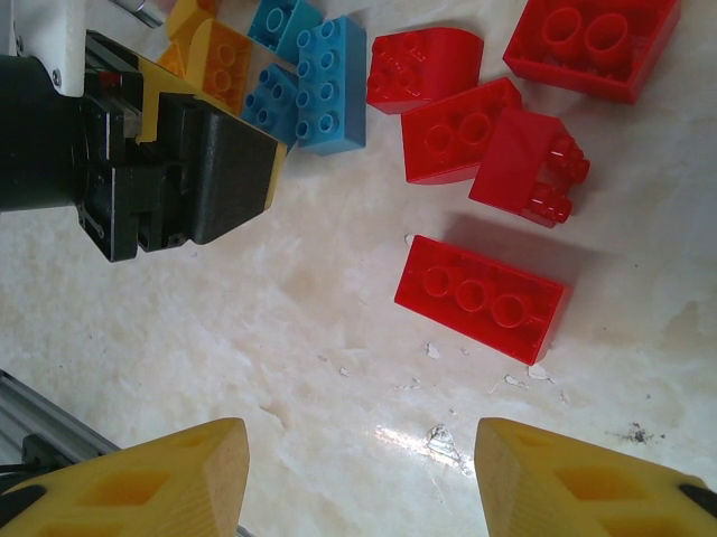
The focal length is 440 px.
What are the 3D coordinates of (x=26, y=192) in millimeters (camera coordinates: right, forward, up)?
(-121, 158, 29)

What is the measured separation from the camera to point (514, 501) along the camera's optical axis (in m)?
0.07

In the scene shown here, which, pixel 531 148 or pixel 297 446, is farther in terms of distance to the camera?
pixel 297 446

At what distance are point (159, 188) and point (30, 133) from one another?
0.04 meters

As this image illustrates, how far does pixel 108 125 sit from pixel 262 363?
0.17 meters

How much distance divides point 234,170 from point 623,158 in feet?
0.51

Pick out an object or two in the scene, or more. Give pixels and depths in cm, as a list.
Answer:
- long red brick (482, 297): 17.5 cm

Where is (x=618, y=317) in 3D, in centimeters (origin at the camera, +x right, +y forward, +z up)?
(9.8, 16.5, -1.7)

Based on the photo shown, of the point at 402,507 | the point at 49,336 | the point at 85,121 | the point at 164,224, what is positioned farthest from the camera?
the point at 49,336

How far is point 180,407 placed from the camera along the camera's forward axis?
1.080 feet

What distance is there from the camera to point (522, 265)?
0.19 meters

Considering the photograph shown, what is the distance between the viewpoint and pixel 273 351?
27.2cm

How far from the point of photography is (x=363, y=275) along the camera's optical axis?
0.23 metres

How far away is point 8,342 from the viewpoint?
0.55m

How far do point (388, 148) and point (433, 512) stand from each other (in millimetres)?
181

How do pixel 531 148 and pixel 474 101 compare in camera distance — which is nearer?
pixel 531 148

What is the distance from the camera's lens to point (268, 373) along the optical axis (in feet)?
0.90

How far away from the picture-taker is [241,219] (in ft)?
0.68
